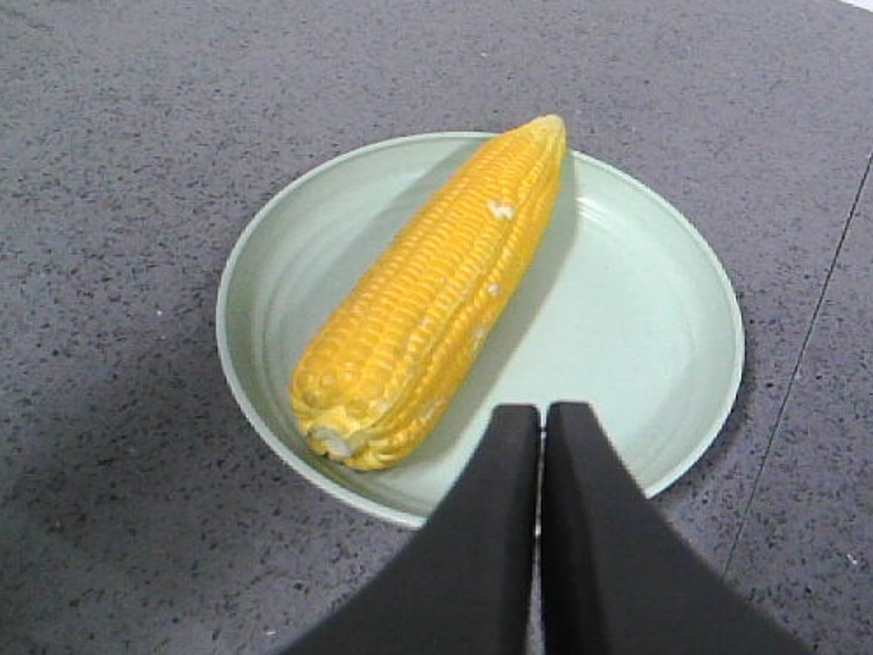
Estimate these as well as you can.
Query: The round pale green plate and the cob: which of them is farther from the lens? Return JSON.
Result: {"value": "round pale green plate"}
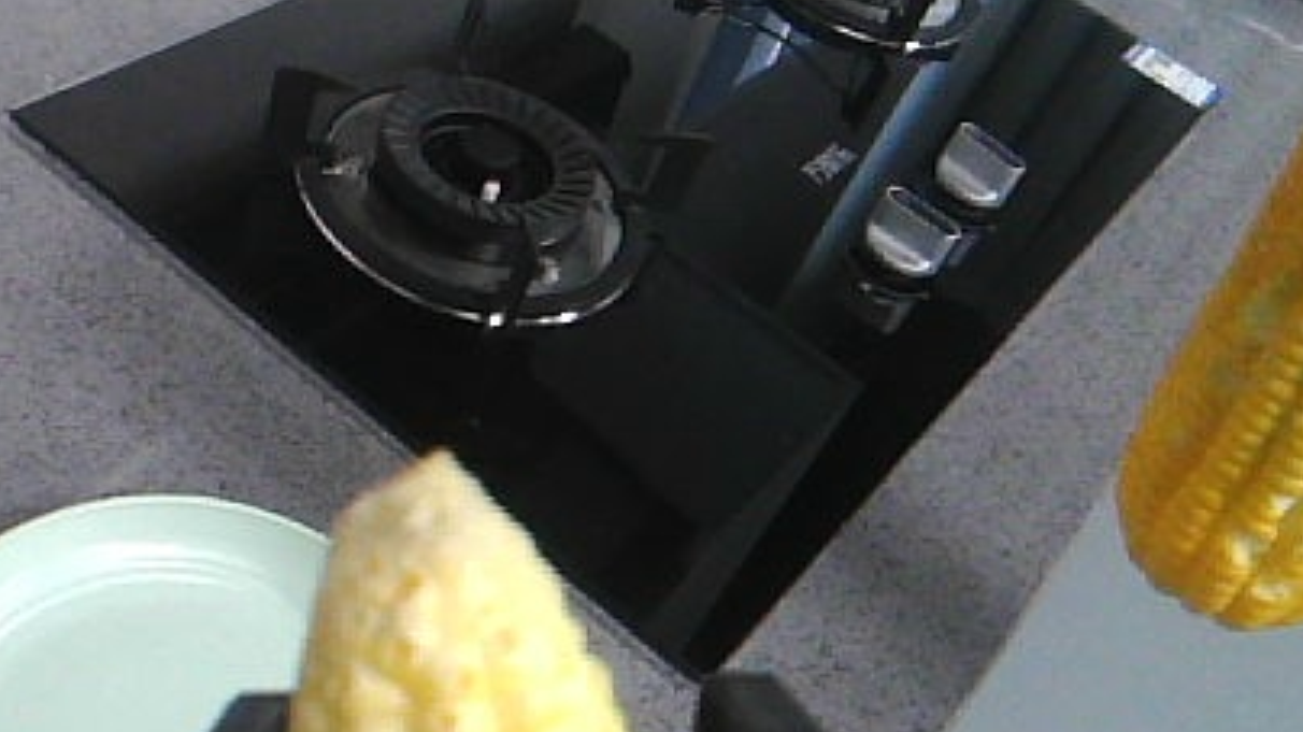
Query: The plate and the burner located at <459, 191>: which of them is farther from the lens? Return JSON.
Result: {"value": "burner"}
